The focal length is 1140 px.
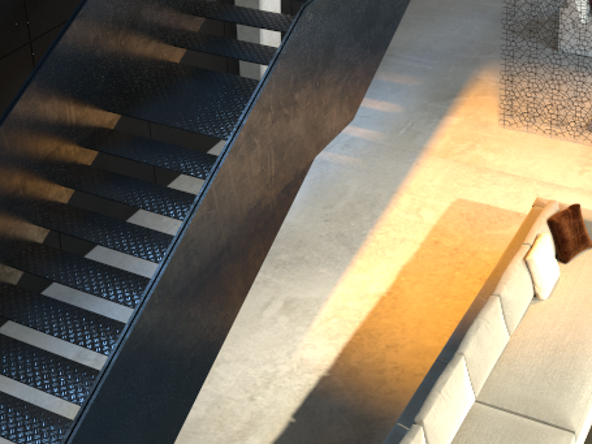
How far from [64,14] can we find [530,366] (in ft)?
15.3

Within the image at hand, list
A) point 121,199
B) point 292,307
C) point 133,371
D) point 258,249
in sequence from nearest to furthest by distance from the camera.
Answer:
point 133,371
point 258,249
point 121,199
point 292,307

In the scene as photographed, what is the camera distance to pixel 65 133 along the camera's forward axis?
28.1 feet

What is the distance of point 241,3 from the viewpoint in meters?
11.8

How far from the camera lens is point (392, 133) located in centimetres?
1231

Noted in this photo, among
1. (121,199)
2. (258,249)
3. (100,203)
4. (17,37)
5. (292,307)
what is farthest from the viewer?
(100,203)

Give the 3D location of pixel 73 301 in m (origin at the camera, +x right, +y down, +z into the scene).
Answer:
(-1.91, 0.65, 10.18)

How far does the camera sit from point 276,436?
874 centimetres

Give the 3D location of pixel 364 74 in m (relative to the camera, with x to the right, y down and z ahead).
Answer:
(0.54, -1.13, 8.83)

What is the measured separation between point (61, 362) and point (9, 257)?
0.90 meters

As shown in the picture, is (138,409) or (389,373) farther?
(389,373)

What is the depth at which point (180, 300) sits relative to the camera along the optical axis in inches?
283

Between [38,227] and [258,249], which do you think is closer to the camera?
[258,249]

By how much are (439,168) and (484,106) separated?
144 cm

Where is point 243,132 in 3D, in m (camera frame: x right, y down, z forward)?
(-0.33, -0.57, 7.37)

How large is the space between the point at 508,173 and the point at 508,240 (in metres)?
1.14

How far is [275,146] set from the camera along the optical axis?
25.6 feet

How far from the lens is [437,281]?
10.1m

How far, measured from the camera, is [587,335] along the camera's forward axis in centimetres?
886

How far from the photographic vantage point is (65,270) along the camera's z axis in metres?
8.34

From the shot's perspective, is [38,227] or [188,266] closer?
[188,266]

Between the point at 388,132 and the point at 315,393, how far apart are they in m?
4.02

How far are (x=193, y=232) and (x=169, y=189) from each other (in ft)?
4.91
